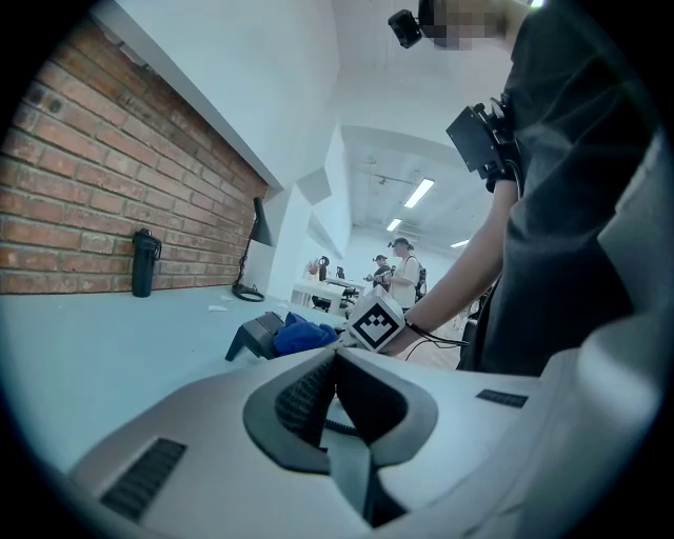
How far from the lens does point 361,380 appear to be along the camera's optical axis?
0.078m

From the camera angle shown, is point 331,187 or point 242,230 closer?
point 242,230

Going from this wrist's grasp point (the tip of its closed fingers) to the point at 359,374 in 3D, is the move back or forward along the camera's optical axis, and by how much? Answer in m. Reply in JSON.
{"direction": "back", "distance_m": 0.030}

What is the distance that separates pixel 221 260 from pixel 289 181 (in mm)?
651

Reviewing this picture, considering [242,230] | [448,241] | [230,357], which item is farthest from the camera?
[448,241]

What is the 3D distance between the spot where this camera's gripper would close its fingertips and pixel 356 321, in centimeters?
11.8

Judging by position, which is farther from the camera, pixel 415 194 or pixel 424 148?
pixel 415 194

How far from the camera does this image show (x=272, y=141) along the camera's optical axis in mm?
672

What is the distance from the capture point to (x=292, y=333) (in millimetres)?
256

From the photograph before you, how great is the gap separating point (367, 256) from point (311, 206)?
3.853m

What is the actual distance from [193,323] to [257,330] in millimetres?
258

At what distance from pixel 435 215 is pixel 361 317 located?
5520 mm

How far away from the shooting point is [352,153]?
2.858m

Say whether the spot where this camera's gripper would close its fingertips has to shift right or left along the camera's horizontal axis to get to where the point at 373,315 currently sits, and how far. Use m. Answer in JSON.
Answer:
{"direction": "right", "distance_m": 0.044}

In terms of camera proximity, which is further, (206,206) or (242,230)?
(242,230)

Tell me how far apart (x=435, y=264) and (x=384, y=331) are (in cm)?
581.4

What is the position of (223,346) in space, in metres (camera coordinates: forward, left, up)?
(0.305, 0.265, -0.185)

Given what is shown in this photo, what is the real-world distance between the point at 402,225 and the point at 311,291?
4559 mm

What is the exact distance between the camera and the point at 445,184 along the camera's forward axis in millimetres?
3010

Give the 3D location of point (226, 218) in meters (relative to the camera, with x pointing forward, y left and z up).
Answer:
(0.703, 0.563, 0.255)

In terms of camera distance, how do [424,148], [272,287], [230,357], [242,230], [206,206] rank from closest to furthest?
[230,357], [206,206], [242,230], [272,287], [424,148]

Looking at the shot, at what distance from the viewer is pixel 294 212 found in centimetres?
105.1

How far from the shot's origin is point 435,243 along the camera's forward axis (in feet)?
16.679

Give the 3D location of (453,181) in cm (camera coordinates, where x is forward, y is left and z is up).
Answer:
(282.5, -258.6, 193.0)

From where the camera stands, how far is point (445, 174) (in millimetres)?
2705

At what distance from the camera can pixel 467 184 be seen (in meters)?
2.743

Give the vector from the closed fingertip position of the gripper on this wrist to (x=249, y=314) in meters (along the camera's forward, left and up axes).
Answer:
(0.429, 0.336, -0.119)
